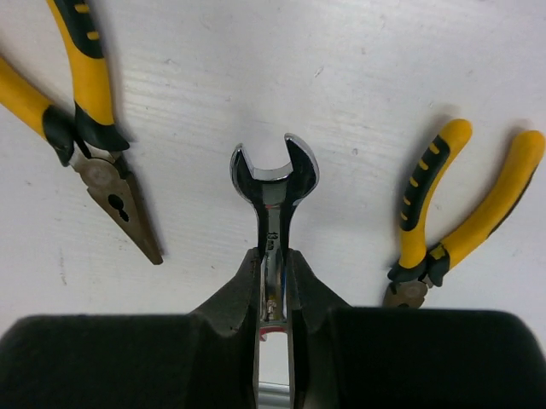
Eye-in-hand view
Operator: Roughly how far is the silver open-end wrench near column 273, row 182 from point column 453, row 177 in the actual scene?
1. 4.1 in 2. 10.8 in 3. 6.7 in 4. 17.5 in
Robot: 1
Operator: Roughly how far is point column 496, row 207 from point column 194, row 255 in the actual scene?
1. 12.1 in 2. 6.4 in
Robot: 2
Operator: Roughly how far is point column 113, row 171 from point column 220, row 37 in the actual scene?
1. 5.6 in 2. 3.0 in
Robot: 2
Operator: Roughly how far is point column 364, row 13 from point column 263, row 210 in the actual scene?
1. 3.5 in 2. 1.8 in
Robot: 1
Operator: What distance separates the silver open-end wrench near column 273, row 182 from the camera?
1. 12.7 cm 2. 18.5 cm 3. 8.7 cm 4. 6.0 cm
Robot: 1
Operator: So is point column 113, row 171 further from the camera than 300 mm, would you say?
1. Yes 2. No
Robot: 2
